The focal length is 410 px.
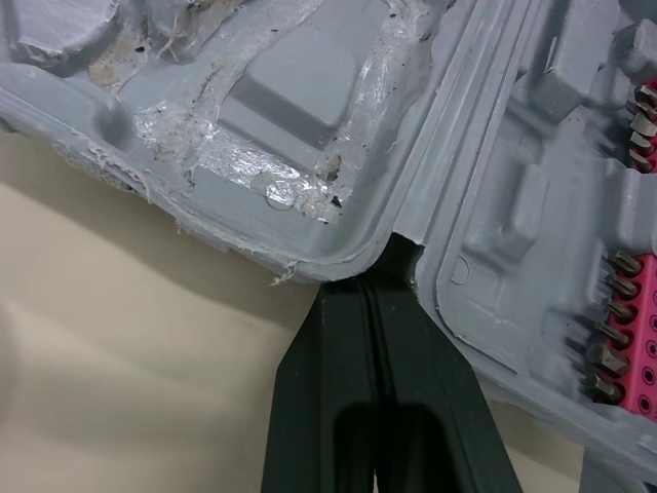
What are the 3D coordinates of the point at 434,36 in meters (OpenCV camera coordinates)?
(0.031, -0.061, 0.116)

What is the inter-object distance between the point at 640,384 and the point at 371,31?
127 mm

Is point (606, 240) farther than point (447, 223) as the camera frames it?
Yes

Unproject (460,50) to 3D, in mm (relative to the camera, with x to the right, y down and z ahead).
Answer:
(38, -56, 113)

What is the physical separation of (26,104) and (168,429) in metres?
0.071

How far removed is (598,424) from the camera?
0.096m

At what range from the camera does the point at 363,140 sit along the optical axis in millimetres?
114

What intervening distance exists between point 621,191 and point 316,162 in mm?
101

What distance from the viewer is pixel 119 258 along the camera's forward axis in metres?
0.094

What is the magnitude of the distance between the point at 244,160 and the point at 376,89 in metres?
0.047

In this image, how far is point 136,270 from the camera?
0.311 feet

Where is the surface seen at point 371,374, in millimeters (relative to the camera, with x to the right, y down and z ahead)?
(7, 19, 61)

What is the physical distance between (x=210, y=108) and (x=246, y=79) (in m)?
0.012

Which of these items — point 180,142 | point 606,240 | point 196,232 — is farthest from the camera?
point 606,240

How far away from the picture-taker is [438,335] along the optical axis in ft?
0.222

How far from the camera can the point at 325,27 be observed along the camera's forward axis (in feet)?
0.397

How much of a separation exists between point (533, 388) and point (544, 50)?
0.106m

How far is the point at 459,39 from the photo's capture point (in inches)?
4.53

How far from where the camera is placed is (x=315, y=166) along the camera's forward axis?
108 mm

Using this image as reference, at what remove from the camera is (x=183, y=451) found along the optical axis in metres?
0.090

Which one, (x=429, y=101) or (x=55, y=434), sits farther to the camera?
(x=429, y=101)

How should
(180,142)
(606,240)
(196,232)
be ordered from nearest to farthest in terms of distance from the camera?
(196,232)
(180,142)
(606,240)

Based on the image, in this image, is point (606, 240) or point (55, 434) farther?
point (606, 240)
